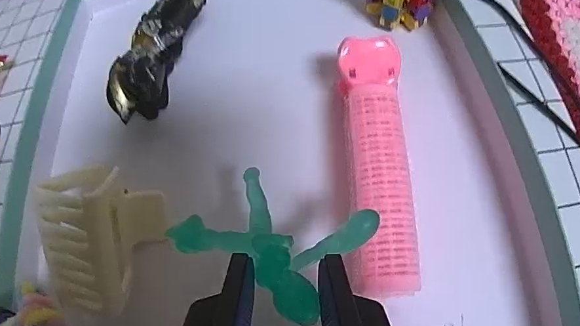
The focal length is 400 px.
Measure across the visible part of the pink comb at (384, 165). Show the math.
Actual size ≈ 2.1 cm
Endpoints: (352, 168), (407, 164)
Apparent size = √((407 − 352)² + (168 − 164)²) = 55 px
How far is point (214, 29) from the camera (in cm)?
22.4
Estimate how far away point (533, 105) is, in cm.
17.9
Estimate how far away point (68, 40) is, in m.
0.23
